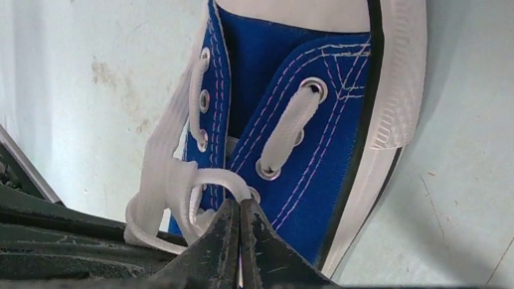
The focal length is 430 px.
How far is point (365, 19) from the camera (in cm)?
13.3
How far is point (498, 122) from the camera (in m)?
0.141
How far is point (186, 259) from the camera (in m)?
0.092
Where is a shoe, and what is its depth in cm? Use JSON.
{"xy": [297, 98], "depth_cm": 14.5}
